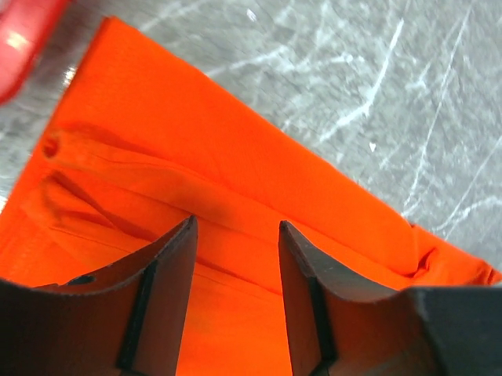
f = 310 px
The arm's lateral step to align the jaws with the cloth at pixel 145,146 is 66 mm left.
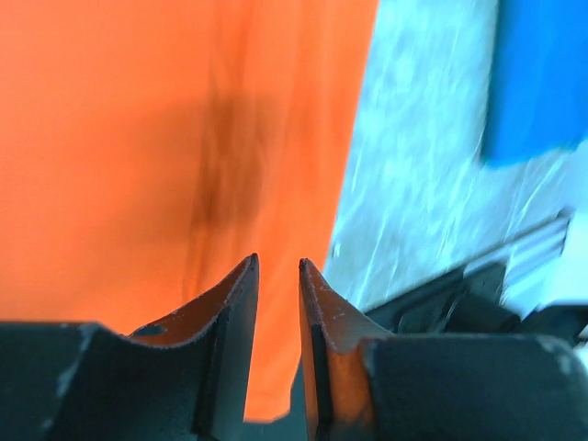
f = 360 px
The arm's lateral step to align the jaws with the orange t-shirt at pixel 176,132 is 59 mm left.
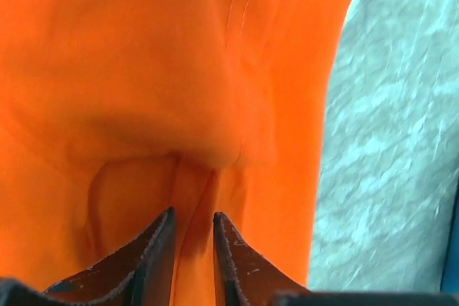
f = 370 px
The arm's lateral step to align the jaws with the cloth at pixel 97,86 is 27 mm left.
